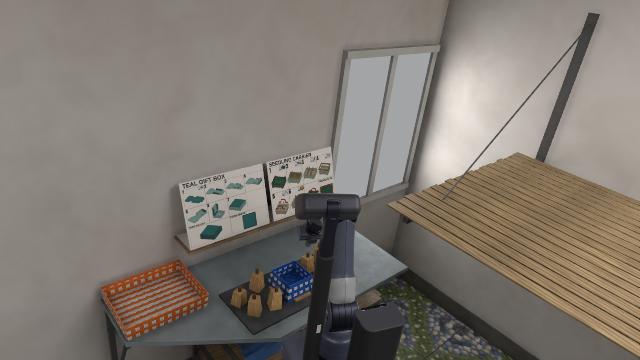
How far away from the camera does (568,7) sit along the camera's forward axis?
85.79 inches

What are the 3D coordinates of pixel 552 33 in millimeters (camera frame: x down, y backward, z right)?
(-737, -2259, 1170)

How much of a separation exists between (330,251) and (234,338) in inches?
32.67

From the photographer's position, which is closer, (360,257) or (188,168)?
(188,168)

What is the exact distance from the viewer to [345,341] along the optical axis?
1.549 meters

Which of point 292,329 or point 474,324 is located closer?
point 292,329

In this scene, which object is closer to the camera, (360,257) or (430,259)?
(360,257)

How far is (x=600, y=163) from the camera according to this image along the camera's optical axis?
87.75 inches

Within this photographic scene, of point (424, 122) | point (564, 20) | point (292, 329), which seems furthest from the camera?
point (424, 122)

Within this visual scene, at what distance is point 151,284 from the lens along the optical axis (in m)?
2.026

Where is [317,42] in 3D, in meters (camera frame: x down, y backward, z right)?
(-0.649, -2.120, -0.012)

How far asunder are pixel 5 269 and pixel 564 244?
2040 millimetres

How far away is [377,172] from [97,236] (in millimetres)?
1686

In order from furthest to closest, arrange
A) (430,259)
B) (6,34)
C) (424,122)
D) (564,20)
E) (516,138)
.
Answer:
1. (430,259)
2. (424,122)
3. (516,138)
4. (564,20)
5. (6,34)

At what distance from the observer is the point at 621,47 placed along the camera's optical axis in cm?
205.3

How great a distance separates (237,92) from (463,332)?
2212 millimetres

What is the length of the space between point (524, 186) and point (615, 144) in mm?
521

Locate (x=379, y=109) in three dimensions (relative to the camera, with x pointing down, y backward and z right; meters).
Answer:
(-0.412, -2.624, 0.348)

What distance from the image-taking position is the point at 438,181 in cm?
299.4

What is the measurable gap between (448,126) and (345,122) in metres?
0.765

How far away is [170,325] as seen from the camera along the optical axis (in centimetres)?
183.4

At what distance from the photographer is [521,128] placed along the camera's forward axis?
248.9 cm

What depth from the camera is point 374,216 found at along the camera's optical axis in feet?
10.170
